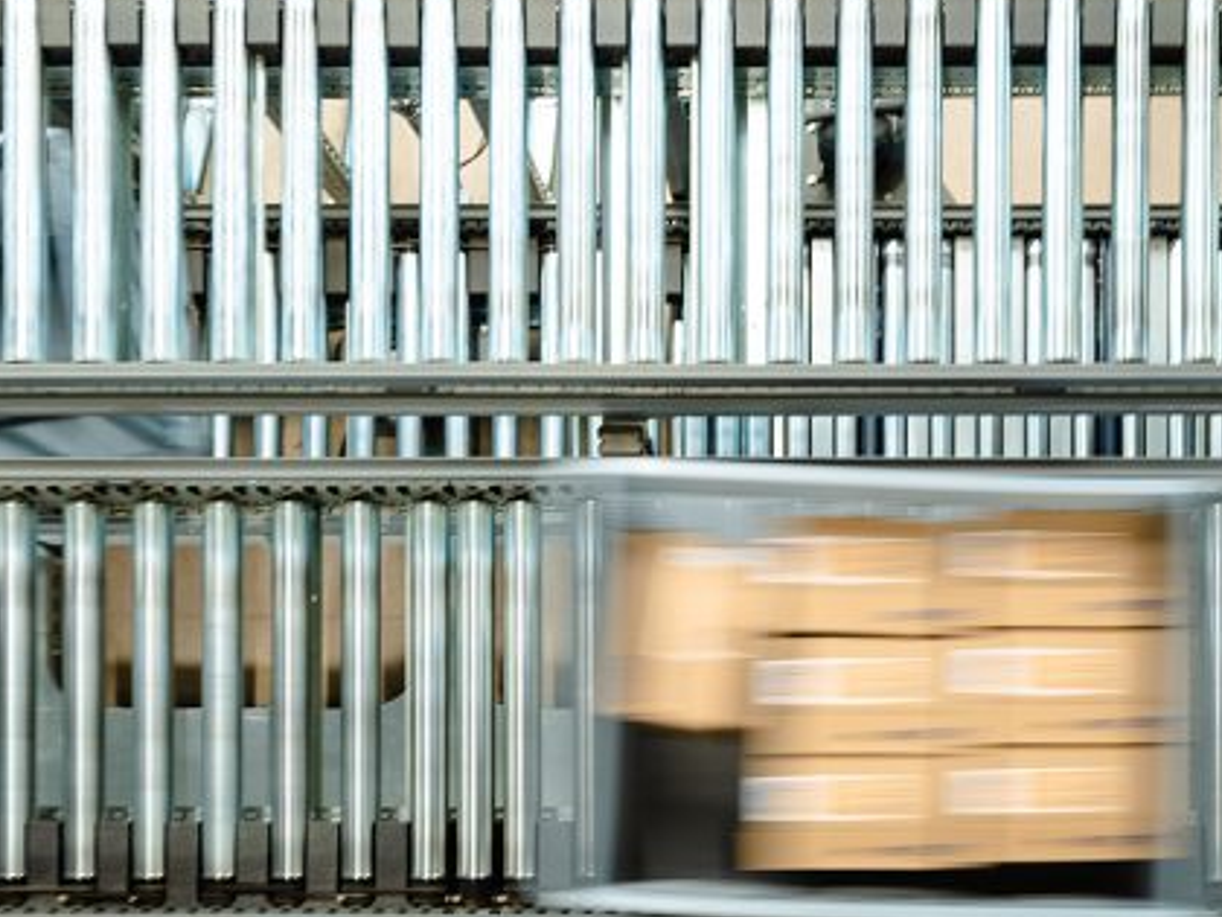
Operator: If I'm looking through this camera, how far away is the blurred moving container at x=891, y=694?
Robot: 1.43 m.
Operator: What depth does the camera see pixel x=627, y=606 at?
Robot: 1.42 m.
Operator: Tell me the distance from the camera to the gray bin at x=755, y=510.
Robot: 1.43 m.
Operator: How much distance separates the camera from pixel x=600, y=577?
Robot: 1.43 m.
